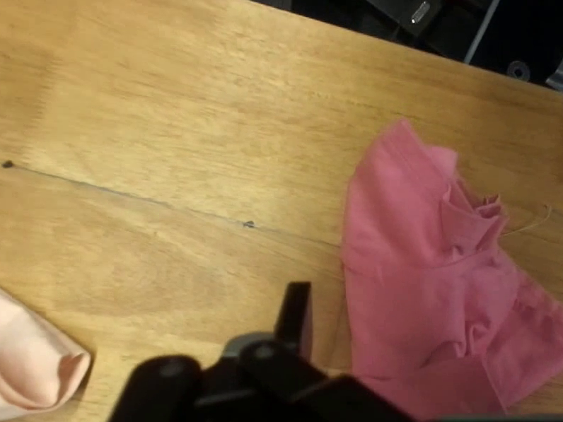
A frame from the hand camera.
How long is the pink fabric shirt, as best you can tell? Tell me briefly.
About 6.7 inches.
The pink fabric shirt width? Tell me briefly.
Something like 4.1 inches.
